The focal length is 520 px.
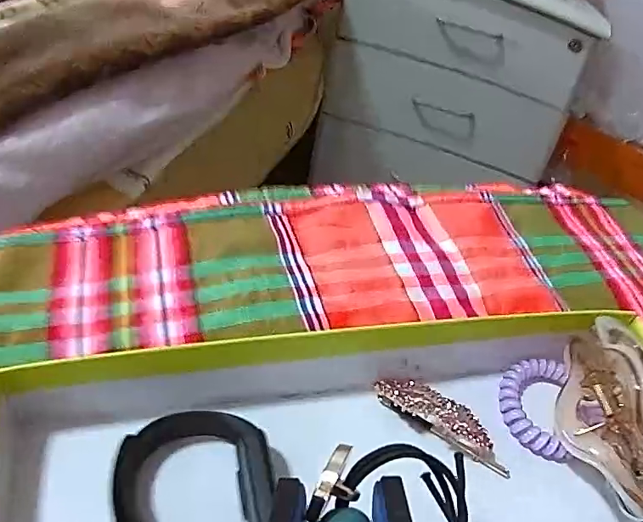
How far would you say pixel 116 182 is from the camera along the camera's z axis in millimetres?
475

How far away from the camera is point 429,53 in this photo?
75.0cm

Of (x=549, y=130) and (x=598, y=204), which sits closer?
(x=598, y=204)

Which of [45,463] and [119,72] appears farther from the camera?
[119,72]

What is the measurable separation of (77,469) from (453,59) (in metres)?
0.757

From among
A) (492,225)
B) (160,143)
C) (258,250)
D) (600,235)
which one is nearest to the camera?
(258,250)

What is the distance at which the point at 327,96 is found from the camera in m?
0.844

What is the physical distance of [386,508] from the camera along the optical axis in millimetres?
97

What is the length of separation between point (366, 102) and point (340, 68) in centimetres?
7.1

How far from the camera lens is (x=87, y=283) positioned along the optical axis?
0.717 feet

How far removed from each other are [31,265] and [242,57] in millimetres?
439

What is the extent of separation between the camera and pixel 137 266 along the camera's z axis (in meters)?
0.230

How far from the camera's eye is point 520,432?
0.631ft

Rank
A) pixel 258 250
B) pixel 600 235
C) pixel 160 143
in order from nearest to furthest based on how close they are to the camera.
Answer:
1. pixel 258 250
2. pixel 600 235
3. pixel 160 143

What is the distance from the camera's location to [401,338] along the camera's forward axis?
0.624ft

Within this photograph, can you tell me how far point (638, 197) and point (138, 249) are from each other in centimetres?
108.8

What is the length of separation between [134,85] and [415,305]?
1.151 feet

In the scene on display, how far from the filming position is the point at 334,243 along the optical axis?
0.258 metres

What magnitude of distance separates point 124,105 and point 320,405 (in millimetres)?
358

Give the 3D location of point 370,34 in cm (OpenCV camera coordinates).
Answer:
(7.3, -35.7, 75.9)

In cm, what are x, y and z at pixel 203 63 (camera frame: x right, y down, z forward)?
(-12.2, -21.1, 51.3)

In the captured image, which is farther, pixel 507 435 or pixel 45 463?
pixel 507 435

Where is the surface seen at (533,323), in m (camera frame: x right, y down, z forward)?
(0.089, 0.024, 0.205)
